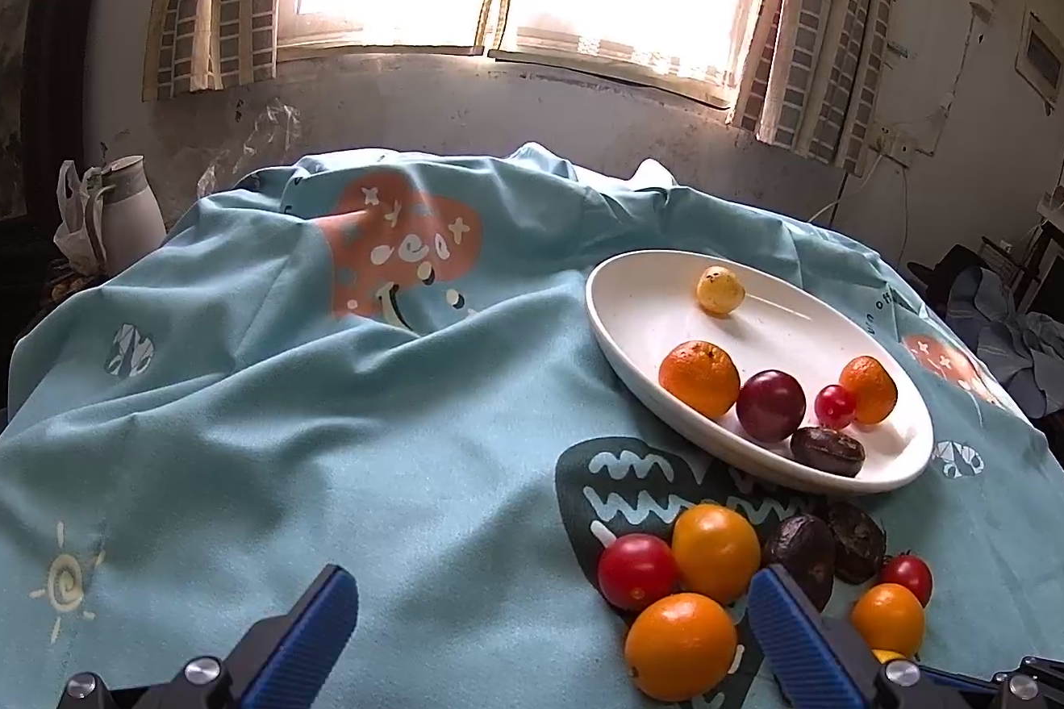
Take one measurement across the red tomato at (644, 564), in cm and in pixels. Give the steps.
True size ≈ 3.0 cm
Opposite edges: (600, 590), (670, 550)
Size in pixels = √((670 - 600)² + (590 - 550)²) = 81 px
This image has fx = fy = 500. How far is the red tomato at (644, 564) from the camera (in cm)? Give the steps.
Distance = focal length · true size / size in pixels = 500 · 3.0 / 81 = 18.5 cm
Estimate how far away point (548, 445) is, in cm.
23.1
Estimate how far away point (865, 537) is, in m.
0.20
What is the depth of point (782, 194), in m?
1.04
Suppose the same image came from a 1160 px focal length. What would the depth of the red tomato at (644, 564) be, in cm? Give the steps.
Distance = focal length · true size / size in pixels = 1160 · 3.0 / 81 = 43.0 cm
